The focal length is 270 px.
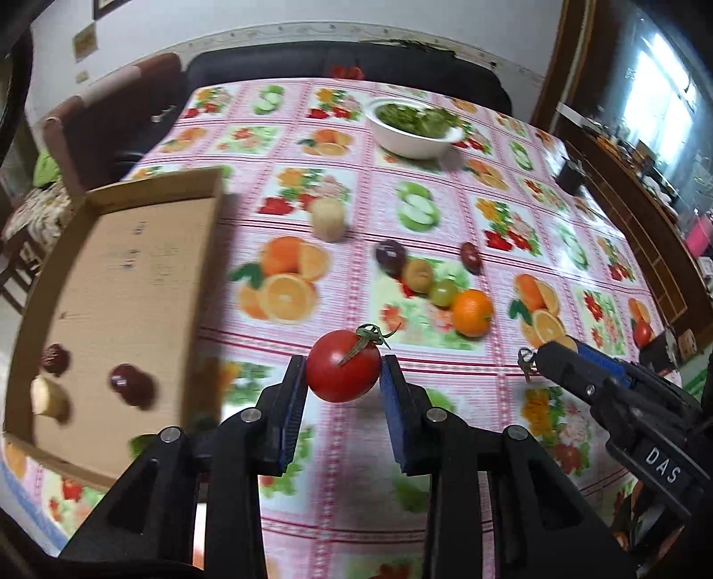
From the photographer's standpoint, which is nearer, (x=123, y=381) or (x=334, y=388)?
(x=334, y=388)

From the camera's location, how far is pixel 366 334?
0.113 meters

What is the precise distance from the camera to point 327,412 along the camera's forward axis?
16.3 centimetres

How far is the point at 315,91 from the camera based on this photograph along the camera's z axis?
0.399 m

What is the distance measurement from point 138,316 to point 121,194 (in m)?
0.179

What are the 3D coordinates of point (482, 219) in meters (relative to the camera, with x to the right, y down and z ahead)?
(0.166, -0.087, 0.288)

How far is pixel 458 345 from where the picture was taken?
0.645 ft

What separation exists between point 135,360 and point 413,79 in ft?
4.950

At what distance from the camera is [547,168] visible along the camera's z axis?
1.348 ft

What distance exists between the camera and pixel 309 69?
102.5 cm

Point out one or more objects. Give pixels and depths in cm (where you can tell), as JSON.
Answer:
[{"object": "worktop", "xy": [446, 401]}, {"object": "green grape", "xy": [442, 292], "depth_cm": 20.5}, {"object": "small dark red fruit", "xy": [471, 256], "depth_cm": 23.3}, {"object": "brown fruit", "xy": [418, 274], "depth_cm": 20.7}, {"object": "red tomato", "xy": [343, 372], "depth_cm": 10.7}, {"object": "pale fruit", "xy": [328, 218], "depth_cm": 22.7}]

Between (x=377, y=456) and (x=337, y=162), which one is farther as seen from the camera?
(x=337, y=162)

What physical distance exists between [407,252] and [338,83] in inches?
15.98

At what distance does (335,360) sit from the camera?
108 millimetres

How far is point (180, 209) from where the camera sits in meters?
0.255

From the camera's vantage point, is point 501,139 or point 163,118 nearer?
point 501,139

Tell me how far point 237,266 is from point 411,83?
4.533 ft

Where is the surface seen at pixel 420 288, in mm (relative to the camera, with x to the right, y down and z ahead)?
(61, -3, 211)
